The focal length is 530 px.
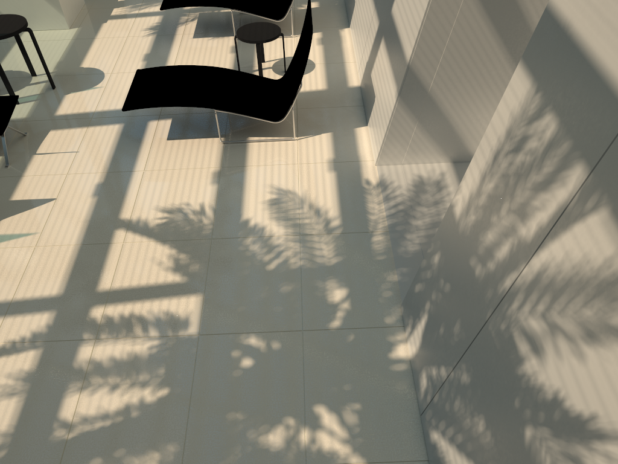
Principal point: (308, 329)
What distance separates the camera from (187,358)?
4025 millimetres

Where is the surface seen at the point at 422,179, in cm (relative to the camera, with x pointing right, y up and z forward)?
(116, 153, 535)

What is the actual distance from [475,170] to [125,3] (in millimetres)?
7956

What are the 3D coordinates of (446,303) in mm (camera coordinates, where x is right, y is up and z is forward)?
(887, 171, 3400)

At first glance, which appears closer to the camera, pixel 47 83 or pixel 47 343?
pixel 47 343

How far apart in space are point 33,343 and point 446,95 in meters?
4.24

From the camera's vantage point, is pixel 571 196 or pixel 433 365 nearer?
pixel 571 196

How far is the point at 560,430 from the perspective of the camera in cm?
216

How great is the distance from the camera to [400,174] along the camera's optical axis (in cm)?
540

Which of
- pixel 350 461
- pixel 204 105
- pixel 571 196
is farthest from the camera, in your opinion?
pixel 204 105

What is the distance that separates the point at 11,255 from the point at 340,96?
4127mm

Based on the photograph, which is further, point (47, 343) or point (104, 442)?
point (47, 343)

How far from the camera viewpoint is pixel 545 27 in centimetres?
256

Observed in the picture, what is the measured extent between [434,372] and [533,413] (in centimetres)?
114

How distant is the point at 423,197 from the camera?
5.16m

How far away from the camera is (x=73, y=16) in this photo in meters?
8.14

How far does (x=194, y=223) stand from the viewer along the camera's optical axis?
502 centimetres

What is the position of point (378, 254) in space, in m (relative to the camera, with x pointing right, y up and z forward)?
(0.61, 0.68, 4.68)

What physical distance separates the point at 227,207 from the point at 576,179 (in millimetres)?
3563

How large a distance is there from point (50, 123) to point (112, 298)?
3176 millimetres

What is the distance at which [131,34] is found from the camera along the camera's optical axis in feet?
25.6

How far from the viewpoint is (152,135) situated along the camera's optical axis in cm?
603

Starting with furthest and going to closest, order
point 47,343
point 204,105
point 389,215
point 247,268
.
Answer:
1. point 204,105
2. point 389,215
3. point 247,268
4. point 47,343
